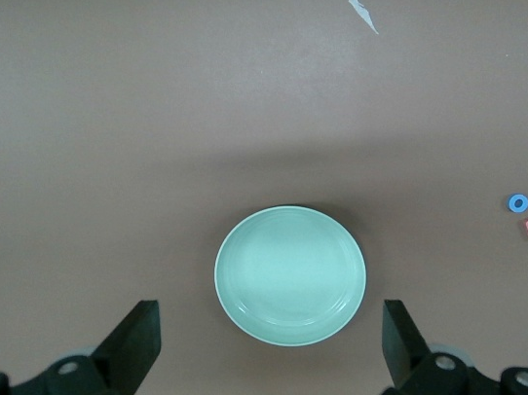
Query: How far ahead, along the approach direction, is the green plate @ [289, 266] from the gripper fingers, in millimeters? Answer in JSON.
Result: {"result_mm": 336}
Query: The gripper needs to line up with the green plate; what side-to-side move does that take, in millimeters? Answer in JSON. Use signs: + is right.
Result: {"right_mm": 1}
